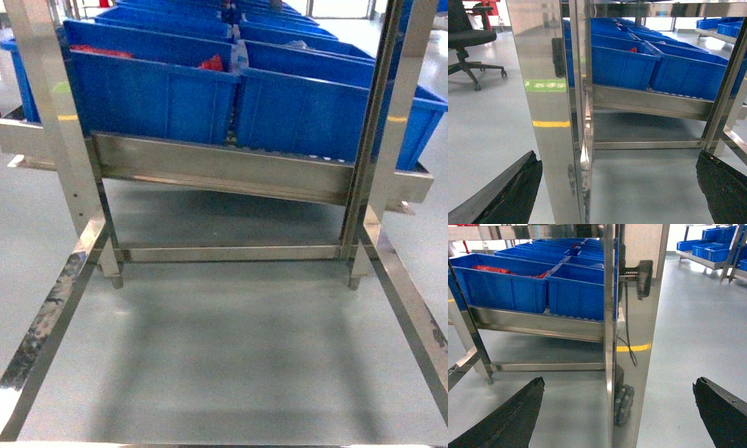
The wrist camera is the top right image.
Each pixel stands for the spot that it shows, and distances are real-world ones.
[request] Distance of point <650, 43> relative to point <696, 93>? Answer in a sentence.
[reply] It comes to 39.4cm.
[request] What is the distance between the camera and point <650, 43>? Tell me briefly.
[reply] About 107.2cm from the camera.
[request] What's the z-distance of point <696, 100> from the camera? Answer in a sentence.
[reply] The depth is 86.2cm.
[request] Point <696, 93> — depth? Answer in a sentence.
[reply] I'd estimate 90.1cm.
[request] Determine whether point <727, 70> is positioned farther from the camera than point <714, 58>.
[reply] no
[request] Need depth of point <643, 48> from the camera. Tell me briefly.
[reply] Looks like 100.5cm.
[request] How far off is point <711, 139> from whoever took this picture? Answer in a sentence.
[reply] The camera is 85.8cm from point <711, 139>.
